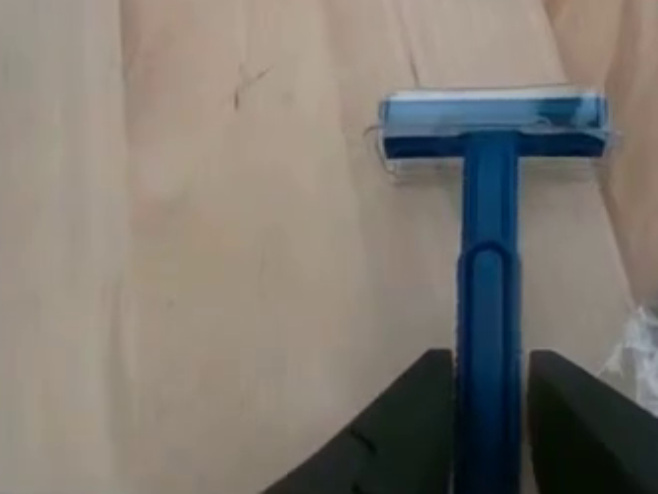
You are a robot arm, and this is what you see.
**Tell me the distance from the viewpoint to the dark blue razor at (488, 201).**
0.102 metres.

**How much distance separates the camera from the spot at pixel (316, 423)?**
0.115 metres.

**what is distance of the spot at pixel (244, 375) to the camera**
0.122 metres.

**how far away is the spot at pixel (199, 106) from the camera in this shot**
0.144 metres.

**Estimate, in the real 3D scene, the distance from the dark blue razor at (488, 201) to the spot at pixel (199, 106).**
0.071 metres.

